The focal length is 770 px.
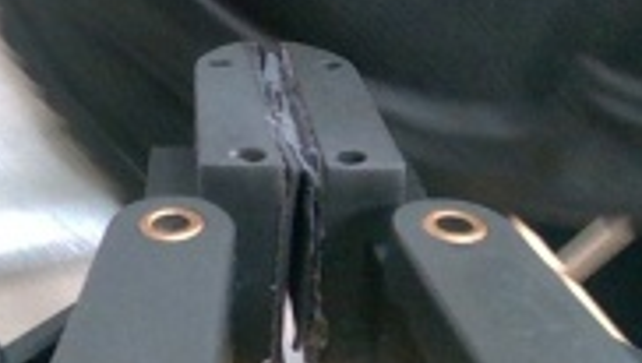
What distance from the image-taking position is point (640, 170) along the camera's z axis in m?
0.217

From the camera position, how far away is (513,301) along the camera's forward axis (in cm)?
7.1

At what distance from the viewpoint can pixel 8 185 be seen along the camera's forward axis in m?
0.365

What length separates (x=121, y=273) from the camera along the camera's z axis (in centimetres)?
7.0

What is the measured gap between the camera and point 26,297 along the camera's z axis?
0.332m

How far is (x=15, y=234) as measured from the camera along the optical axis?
35.0 cm

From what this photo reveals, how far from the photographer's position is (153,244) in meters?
0.075
